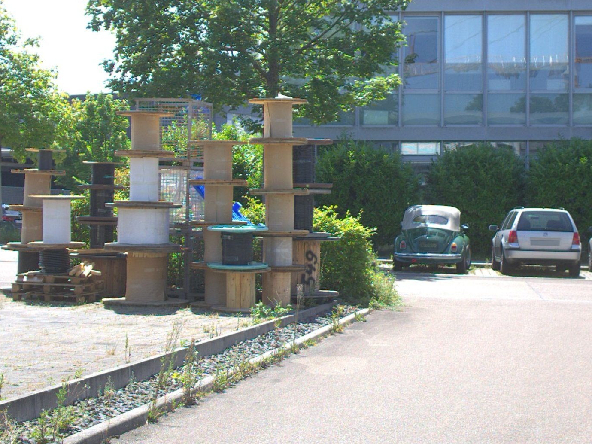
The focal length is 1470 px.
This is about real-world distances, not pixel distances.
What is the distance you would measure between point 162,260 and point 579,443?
10.9 metres

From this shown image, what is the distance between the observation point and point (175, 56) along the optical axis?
34465mm

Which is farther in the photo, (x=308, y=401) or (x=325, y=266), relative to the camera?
(x=325, y=266)

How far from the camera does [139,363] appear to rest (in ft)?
40.6

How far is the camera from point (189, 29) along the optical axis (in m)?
31.3

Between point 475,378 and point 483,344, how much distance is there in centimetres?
317

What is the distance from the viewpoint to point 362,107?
3460 cm

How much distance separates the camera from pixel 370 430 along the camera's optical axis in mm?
10333

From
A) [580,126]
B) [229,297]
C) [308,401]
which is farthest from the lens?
[580,126]

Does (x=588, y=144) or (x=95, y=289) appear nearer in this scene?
(x=95, y=289)

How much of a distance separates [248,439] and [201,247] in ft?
35.5

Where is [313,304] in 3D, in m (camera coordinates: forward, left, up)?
(19.06, -0.22, -1.06)

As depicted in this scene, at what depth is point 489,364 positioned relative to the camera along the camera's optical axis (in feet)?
48.4

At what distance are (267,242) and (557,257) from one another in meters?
12.3

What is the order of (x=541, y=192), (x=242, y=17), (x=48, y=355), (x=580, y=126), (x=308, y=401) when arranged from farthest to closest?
(x=580, y=126), (x=541, y=192), (x=242, y=17), (x=48, y=355), (x=308, y=401)

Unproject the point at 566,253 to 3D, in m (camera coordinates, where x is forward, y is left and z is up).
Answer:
(31.25, -5.73, -0.66)

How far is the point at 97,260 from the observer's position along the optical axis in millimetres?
21265

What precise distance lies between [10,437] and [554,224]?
78.0ft

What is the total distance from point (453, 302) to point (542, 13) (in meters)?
20.2

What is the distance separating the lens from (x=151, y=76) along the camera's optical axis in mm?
33548

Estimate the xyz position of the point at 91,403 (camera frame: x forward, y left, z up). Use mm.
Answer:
(10445, 1454, -1283)

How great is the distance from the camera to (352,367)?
14455mm

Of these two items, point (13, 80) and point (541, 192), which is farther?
point (13, 80)
